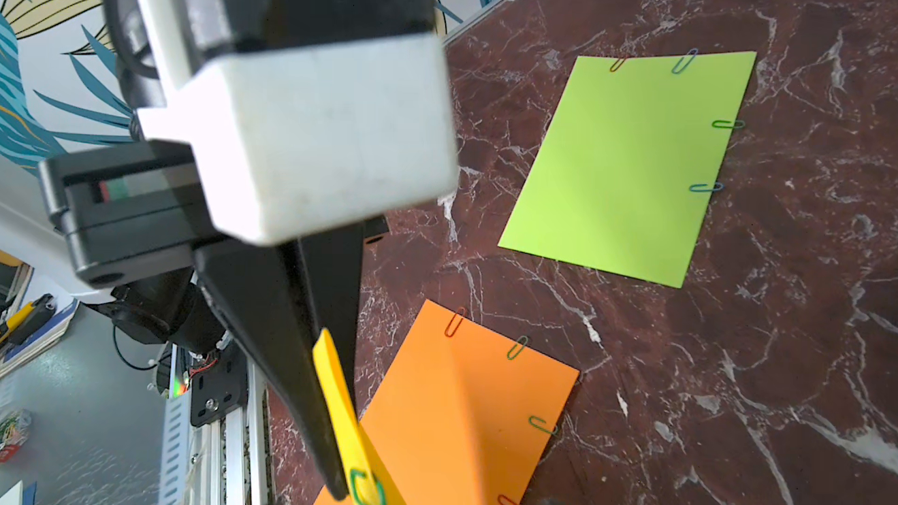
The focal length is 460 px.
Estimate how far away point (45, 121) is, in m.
0.629
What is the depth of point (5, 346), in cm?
76.0
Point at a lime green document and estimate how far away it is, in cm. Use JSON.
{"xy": [629, 167], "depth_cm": 39.0}
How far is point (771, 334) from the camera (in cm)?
29.0
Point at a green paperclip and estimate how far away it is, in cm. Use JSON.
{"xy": [368, 493], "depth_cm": 11.5}
